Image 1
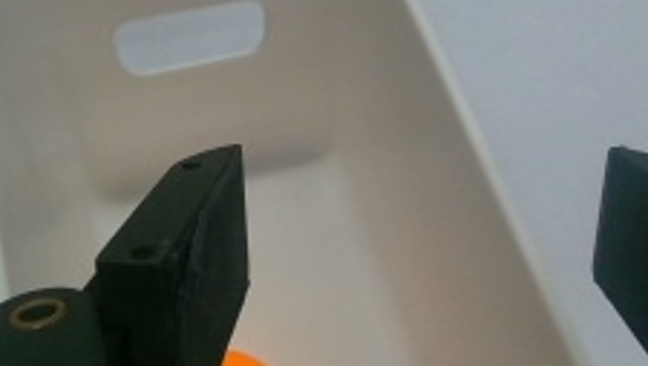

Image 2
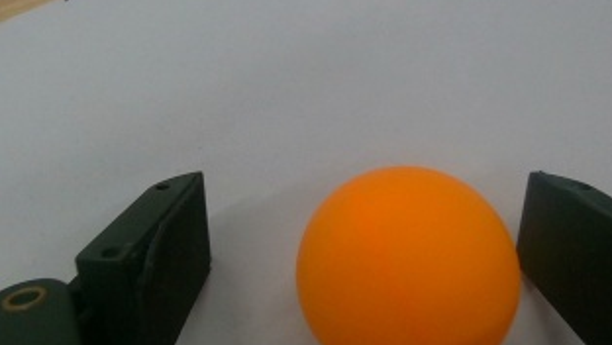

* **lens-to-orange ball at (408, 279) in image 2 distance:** 0.067 metres
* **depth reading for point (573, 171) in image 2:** 0.111 metres
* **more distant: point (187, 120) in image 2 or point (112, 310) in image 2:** point (187, 120) in image 2
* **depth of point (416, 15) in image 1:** 0.143 metres
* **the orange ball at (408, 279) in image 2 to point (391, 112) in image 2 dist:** 0.067 metres
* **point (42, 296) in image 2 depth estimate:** 0.065 metres
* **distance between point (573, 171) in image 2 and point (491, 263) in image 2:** 0.060 metres
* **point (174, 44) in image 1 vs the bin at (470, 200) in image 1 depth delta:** 0.115 metres
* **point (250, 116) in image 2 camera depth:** 0.125 metres
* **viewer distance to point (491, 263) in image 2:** 0.070 metres
